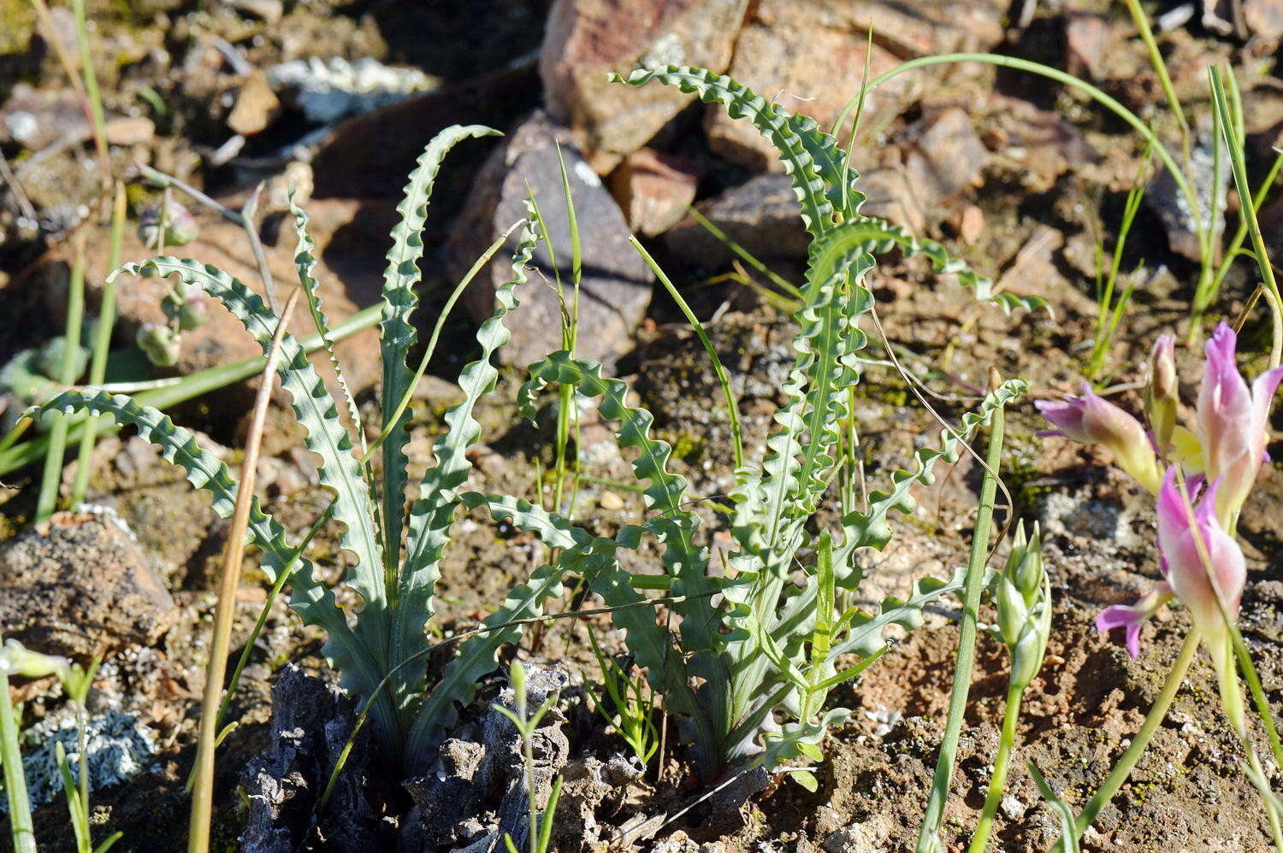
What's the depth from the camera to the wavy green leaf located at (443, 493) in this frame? 25.2 cm
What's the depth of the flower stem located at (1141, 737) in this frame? 20.4 cm
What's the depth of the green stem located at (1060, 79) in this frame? 32.4 cm
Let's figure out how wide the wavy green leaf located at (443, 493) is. 0.7 cm
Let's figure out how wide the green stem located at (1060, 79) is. 0.2 cm
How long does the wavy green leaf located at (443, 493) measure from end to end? 9.9 cm
